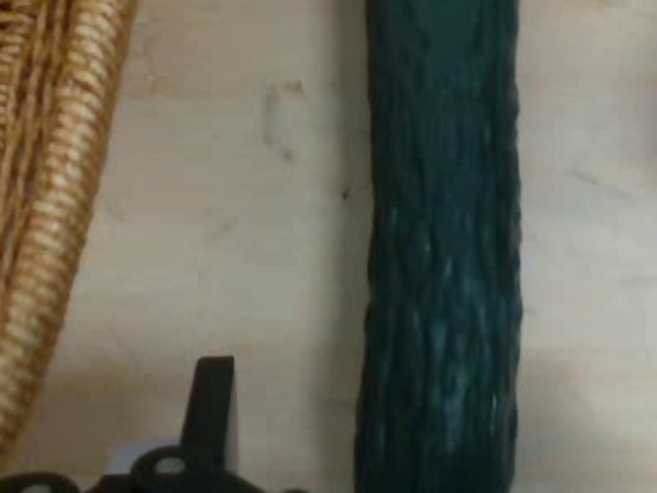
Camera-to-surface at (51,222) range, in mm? Somewhere near 180 millimetres.
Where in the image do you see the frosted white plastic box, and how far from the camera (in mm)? I can't spot any frosted white plastic box.
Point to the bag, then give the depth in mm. I can't see the bag here.
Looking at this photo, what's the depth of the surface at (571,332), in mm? I'd estimate 250 millimetres.
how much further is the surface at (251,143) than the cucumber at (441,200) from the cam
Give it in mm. The surface at (251,143) is farther by 40 millimetres.
